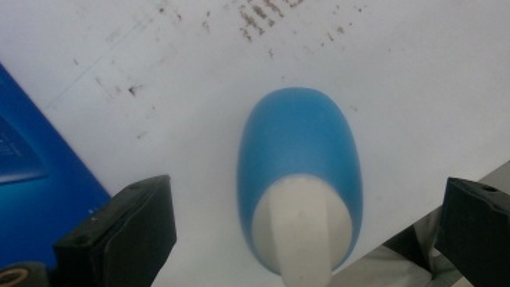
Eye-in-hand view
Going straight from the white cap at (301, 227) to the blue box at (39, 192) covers 24 centimetres.
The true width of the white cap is 3 centimetres.
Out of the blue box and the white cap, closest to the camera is the white cap.
